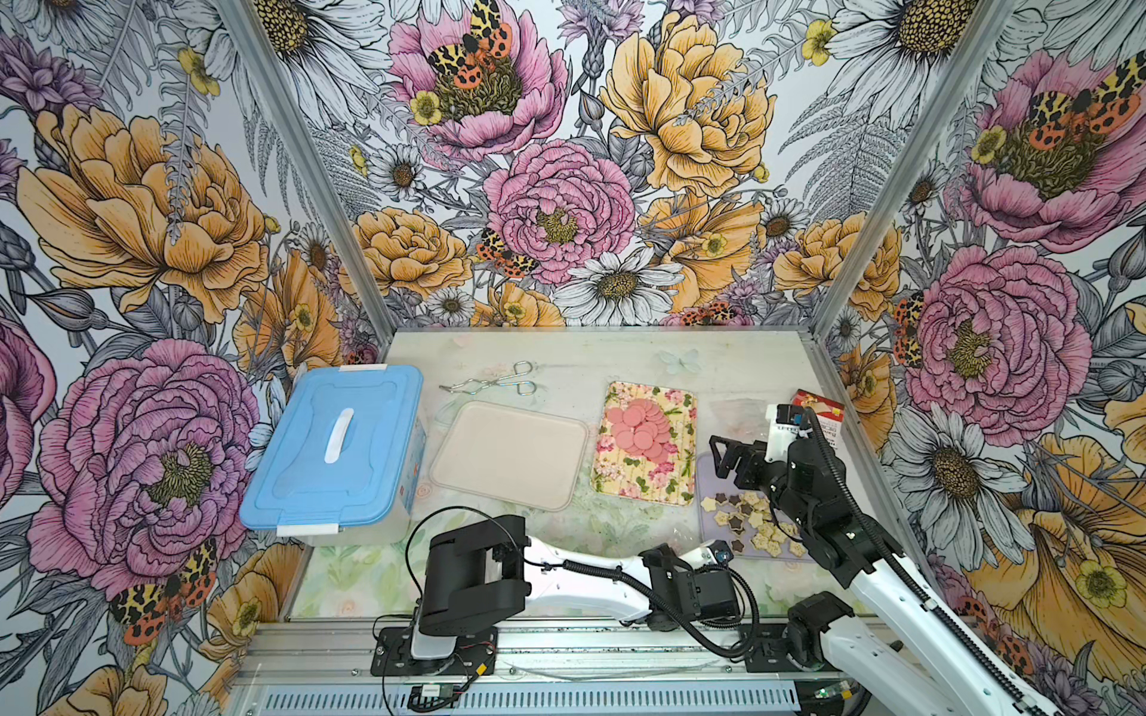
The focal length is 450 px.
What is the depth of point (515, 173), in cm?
95.4
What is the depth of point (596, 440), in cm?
100.8
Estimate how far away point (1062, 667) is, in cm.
64.8
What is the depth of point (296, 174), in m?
0.890
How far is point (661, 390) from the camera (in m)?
1.096
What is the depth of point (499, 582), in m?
0.434
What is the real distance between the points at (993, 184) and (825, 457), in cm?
58.1
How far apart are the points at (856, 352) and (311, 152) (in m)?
1.287
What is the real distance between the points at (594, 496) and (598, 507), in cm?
2.4
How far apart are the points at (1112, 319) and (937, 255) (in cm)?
32.1
